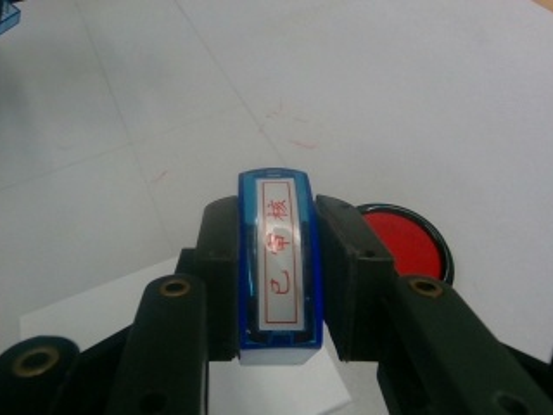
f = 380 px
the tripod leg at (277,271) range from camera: no tripod leg in view
blue rectangular stamp in frame: yes
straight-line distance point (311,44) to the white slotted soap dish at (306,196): not in the image
